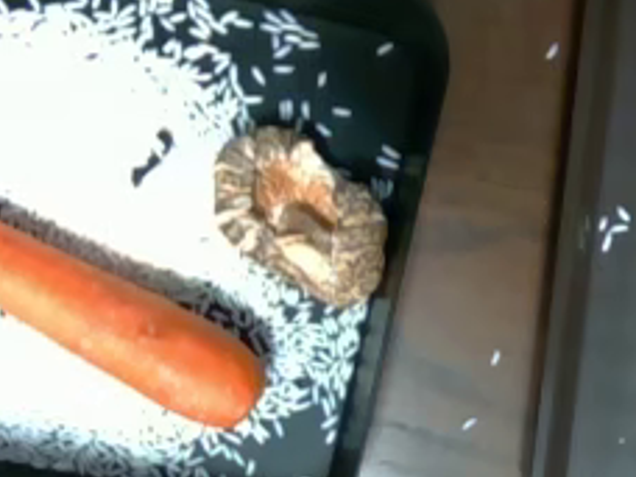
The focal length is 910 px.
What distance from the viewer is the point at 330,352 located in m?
0.311

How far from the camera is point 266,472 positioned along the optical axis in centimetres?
31.4

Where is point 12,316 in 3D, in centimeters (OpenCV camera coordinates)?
(-9.6, 2.6, 32.2)

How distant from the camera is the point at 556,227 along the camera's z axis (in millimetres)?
304

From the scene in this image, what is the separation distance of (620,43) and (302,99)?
110 mm

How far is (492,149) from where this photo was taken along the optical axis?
0.309 meters

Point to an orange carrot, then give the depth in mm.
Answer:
[57,297], 300 mm

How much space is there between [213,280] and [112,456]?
0.067 m

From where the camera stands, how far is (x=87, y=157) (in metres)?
0.320

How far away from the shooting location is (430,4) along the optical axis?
12.25 inches

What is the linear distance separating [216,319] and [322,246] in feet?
0.159

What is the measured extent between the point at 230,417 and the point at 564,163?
0.138 metres

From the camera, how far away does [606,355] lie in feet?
0.989

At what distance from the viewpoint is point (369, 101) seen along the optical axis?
31.0cm

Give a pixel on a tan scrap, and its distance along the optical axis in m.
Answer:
(302, 216), 0.295 m

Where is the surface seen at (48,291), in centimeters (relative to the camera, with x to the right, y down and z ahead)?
(-7.9, 1.7, 30.1)
